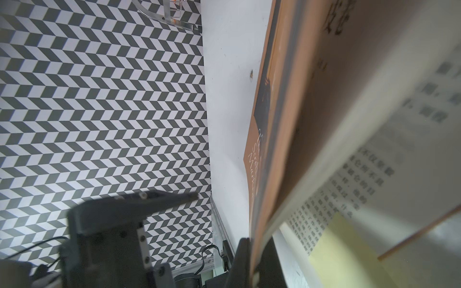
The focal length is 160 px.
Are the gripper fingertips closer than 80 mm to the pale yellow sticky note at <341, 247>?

Yes

